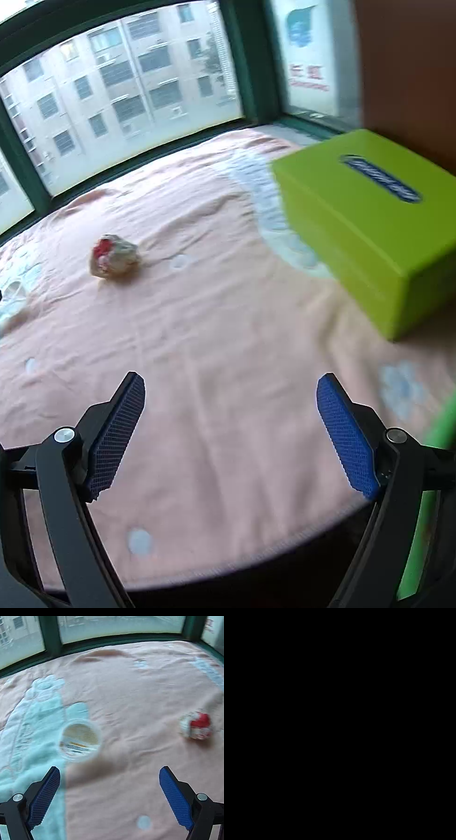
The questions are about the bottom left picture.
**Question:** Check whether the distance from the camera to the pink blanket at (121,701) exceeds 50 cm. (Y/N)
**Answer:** N

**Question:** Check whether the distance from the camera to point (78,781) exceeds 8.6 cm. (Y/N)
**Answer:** Y

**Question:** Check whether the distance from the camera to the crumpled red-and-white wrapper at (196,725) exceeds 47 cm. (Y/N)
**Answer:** N

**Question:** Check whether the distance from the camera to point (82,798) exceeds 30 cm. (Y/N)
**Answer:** N

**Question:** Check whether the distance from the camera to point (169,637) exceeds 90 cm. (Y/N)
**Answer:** N

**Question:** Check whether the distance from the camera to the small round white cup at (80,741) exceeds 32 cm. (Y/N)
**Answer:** N

